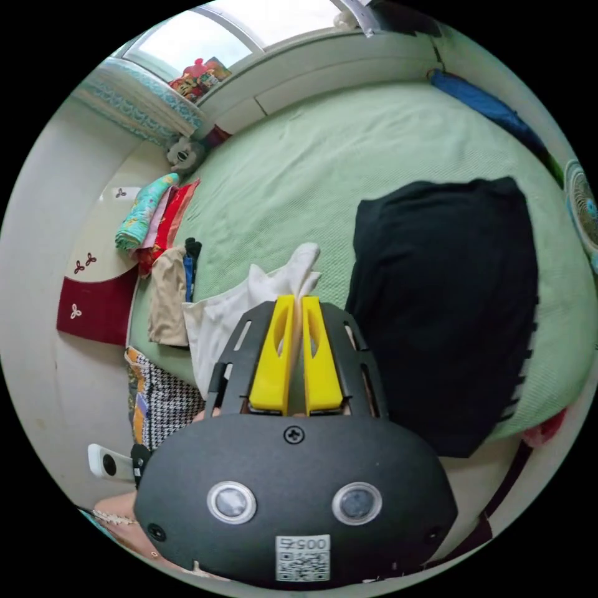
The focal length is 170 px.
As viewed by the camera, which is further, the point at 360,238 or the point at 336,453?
the point at 360,238

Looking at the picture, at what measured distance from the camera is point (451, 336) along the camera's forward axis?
5.82 inches

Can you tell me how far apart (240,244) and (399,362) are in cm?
47.7

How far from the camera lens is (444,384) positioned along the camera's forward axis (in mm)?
145

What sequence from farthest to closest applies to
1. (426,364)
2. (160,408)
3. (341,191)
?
1. (160,408)
2. (341,191)
3. (426,364)

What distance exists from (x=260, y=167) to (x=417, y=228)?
26.06 inches

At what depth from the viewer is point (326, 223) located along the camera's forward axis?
351 mm

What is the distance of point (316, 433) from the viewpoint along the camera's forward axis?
45 mm

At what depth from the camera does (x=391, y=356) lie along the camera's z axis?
0.20 m

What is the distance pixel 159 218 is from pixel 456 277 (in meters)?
1.28

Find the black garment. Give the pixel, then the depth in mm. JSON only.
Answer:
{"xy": [442, 299], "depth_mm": 159}

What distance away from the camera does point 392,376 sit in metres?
0.19

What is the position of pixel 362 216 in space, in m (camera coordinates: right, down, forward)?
(0.111, -0.159, 0.285)

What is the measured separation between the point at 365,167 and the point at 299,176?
193 millimetres

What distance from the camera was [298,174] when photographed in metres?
0.44

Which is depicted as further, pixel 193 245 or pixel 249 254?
pixel 193 245

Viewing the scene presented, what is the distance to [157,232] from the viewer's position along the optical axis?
75.3 centimetres

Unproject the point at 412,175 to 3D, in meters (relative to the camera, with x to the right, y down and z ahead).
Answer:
(0.246, -0.284, 0.278)
